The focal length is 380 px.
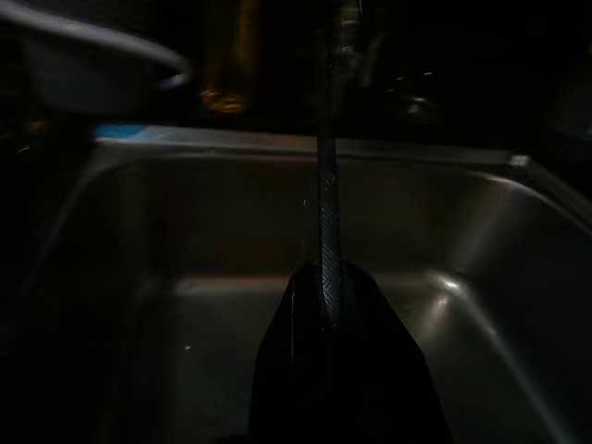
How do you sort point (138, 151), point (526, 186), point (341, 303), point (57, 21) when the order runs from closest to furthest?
point (341, 303), point (57, 21), point (138, 151), point (526, 186)

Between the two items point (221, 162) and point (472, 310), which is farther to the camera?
point (472, 310)

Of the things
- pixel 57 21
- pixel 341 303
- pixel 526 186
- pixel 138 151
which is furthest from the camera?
pixel 526 186

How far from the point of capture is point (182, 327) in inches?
16.18

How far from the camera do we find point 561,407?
379 mm

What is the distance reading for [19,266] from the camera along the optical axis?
8.75 inches

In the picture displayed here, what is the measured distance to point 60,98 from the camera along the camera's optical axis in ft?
1.06

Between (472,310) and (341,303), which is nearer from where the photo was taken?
(341,303)

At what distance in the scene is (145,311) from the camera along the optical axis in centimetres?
39.4

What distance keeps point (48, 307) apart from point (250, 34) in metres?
0.28

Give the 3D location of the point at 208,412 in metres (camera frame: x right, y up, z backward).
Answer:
(-0.085, -0.188, -0.361)

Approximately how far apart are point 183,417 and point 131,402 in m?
0.05

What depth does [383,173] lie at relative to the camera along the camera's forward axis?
41.3cm

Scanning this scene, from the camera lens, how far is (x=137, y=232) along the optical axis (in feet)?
1.20

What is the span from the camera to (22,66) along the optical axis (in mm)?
369

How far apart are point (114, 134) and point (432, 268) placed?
40.7 centimetres

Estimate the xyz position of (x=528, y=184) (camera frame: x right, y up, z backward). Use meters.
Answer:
(0.261, 0.036, -0.420)

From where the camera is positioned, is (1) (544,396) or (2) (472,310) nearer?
(1) (544,396)

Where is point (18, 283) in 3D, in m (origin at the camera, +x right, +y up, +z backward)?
(-0.160, -0.038, -0.216)

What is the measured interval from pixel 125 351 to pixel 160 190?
0.16 meters

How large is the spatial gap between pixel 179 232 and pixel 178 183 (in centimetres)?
5.8

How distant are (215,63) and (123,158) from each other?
12.4cm

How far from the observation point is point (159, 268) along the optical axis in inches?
16.12
